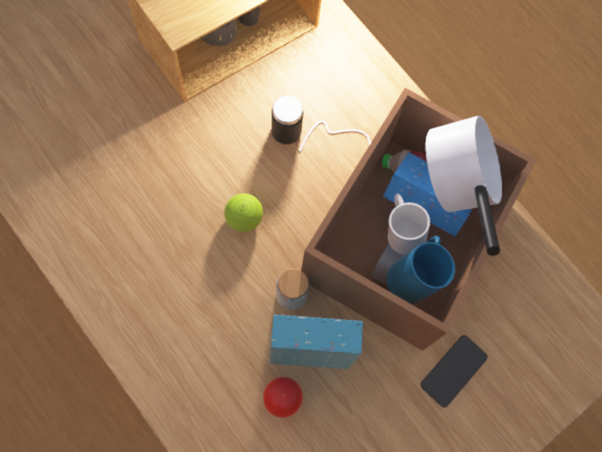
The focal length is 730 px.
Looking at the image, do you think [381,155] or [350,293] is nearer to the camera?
[350,293]

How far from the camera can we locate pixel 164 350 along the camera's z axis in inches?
58.93

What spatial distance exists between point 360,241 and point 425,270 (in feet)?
0.596

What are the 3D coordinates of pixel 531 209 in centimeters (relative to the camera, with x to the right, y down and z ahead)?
(83.0, -6.0, 258.8)

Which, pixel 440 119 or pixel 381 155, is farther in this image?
pixel 381 155

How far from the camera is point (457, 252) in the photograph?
158.6 centimetres

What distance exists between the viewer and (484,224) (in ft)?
4.022

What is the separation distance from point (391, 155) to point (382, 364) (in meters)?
0.458

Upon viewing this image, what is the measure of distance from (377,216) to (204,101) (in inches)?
18.62

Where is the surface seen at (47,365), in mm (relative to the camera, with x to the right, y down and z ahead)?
(-800, 439, 2348)

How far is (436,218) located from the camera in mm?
1478

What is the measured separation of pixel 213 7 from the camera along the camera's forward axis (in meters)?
1.499

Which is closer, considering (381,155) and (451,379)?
(451,379)

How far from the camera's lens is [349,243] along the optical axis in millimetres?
1581

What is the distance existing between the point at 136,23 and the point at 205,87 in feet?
0.657

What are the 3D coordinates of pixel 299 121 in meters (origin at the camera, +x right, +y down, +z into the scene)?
(-0.003, -0.224, 1.566)

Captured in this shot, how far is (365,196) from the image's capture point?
161.7cm

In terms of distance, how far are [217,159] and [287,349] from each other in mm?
522

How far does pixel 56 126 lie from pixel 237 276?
1.724ft

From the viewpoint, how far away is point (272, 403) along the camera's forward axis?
4.623 feet

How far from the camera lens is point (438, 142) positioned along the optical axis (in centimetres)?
134.1
